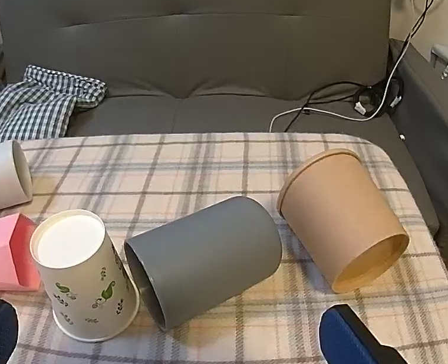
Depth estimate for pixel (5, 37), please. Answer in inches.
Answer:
around 36.4in
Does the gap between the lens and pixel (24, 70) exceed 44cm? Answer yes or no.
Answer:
yes
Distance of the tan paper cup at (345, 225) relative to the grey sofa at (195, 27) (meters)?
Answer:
around 0.802m
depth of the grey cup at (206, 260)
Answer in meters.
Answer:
around 0.233m
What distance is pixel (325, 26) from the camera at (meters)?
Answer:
around 0.876m
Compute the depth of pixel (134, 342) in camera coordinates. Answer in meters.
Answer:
around 0.244m
